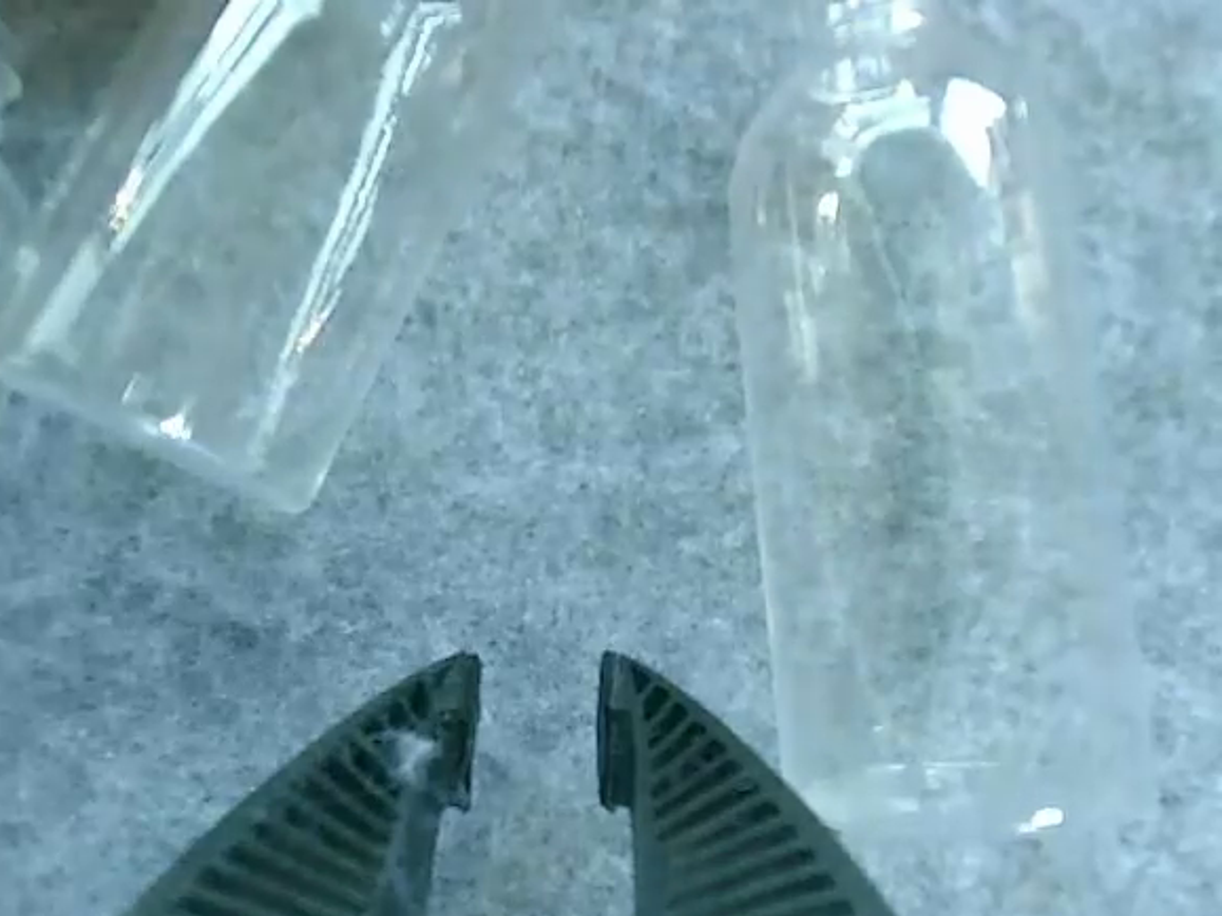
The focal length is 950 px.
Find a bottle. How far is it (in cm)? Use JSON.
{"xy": [961, 691], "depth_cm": 13.8}
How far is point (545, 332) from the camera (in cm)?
13.9
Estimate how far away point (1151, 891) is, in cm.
13.7
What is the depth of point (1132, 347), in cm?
14.6
